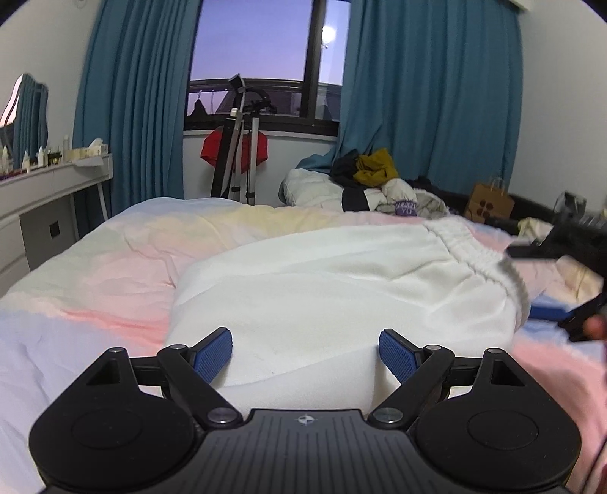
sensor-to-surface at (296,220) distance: 0.67 meters
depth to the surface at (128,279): 0.38 meters
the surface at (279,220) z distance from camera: 0.66 meters
